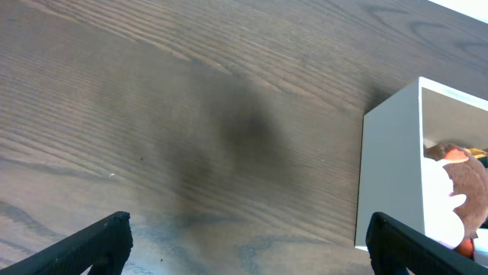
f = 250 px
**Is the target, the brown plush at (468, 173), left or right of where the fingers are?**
right

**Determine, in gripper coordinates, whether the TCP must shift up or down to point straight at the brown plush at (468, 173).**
down

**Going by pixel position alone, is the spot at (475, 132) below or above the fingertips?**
above

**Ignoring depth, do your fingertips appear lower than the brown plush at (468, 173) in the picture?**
yes

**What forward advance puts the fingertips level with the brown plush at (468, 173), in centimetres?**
14.1 centimetres

